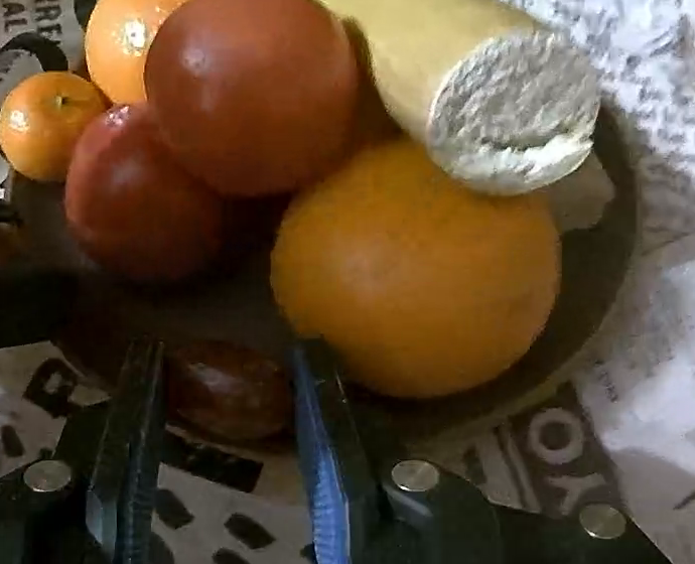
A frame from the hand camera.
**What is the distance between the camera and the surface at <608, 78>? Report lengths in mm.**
243 mm or so.

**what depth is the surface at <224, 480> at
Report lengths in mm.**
Approximately 144 mm.

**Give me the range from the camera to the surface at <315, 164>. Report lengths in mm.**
Around 127 mm.

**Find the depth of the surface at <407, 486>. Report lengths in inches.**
Maybe 3.2 in.

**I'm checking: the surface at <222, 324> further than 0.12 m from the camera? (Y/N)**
Y.

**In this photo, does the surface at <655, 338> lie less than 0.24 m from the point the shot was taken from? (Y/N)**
Y.

